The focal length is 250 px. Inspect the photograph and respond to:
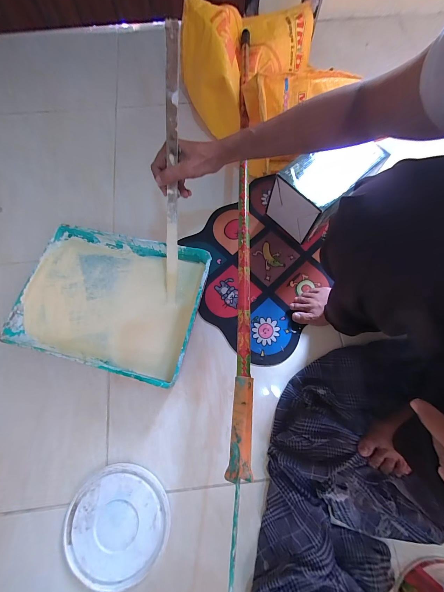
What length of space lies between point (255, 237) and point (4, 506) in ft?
2.393

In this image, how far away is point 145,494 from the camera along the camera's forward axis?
0.427 m

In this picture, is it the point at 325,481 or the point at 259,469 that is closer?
the point at 325,481

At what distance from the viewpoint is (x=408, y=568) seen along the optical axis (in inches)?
16.10

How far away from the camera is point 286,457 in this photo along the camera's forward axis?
16.25 inches

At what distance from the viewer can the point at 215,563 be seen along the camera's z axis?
399mm

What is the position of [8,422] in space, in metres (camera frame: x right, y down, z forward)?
(-0.417, 0.250, 0.470)

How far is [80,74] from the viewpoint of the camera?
98.7 cm

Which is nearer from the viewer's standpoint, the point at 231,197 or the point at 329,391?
the point at 329,391

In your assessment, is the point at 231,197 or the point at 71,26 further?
the point at 71,26

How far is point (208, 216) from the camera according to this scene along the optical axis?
2.102ft

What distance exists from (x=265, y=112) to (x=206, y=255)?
33.0 centimetres

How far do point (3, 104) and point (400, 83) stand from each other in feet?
3.341

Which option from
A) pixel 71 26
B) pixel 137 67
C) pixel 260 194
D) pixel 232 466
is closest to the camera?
pixel 232 466

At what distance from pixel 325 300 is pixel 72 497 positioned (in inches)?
24.12

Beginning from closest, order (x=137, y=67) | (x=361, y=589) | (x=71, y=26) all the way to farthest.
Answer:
(x=361, y=589) < (x=71, y=26) < (x=137, y=67)

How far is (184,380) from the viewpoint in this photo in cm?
50.1

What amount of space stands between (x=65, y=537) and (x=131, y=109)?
104.4 cm

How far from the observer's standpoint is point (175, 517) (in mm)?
422

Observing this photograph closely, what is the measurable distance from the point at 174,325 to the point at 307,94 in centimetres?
57.5

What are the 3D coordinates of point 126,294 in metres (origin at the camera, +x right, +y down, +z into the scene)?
(-0.207, -0.001, 0.538)

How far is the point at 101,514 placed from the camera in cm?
41.4

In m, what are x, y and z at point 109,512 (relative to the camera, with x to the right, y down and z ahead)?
(-0.197, 0.381, 0.416)
